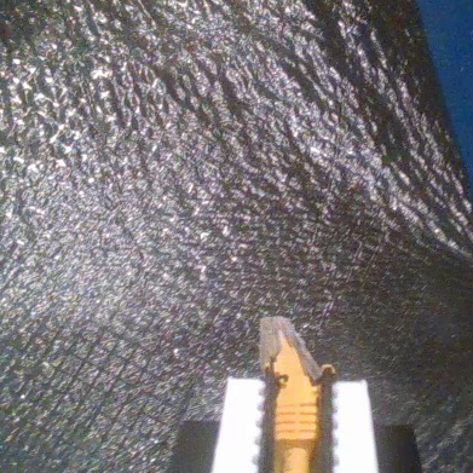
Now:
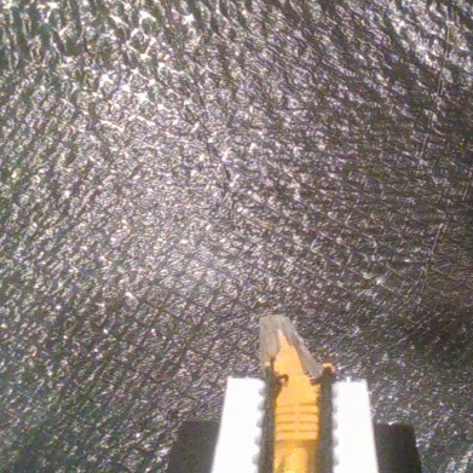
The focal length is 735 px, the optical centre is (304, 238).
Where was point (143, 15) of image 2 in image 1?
[70, 113]
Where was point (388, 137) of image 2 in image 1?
[285, 226]
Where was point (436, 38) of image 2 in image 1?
[327, 142]
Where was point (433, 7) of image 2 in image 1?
[326, 116]
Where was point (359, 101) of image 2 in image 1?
[260, 194]
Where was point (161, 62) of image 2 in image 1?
[85, 154]
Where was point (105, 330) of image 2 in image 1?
[23, 397]
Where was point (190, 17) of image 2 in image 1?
[113, 116]
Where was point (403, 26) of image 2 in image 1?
[300, 130]
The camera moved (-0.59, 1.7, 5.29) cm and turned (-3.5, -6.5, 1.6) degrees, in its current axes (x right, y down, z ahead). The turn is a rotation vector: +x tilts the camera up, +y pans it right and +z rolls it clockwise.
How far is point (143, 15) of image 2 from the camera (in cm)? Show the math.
In image 1: (70, 113)
Lens distortion: small
Without the rotation = (70, 113) rotated by (3.5, 6.5, -1.6) degrees = (153, 76)
Parallax in y = 76 - 15 = 61 px
Pixels from centre = 76 - 238 = -162 px
Depth = (focal length * move down - pixels from centre * move ahead) / parallax = (735 * 1.7 - (-162) * 5.29) / 61 = (1249.5 - (-856.98)) / 61 = 2106.48 / 61 = 34.5 cm
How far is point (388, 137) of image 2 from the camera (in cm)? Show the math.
In image 1: (285, 226)
Lens distortion: small
Without the rotation = (285, 226) rotated by (3.5, 6.5, -1.6) degrees = (368, 180)
Parallax in y = 180 - 137 = 43 px
Pixels from centre = 180 - 238 = -58 px
Depth = (focal length * move down - pixels from centre * move ahead) / parallax = (735 * 1.7 - (-58) * 5.29) / 43 = (1249.5 - (-306.82)) / 43 = 1556.32 / 43 = 36.2 cm
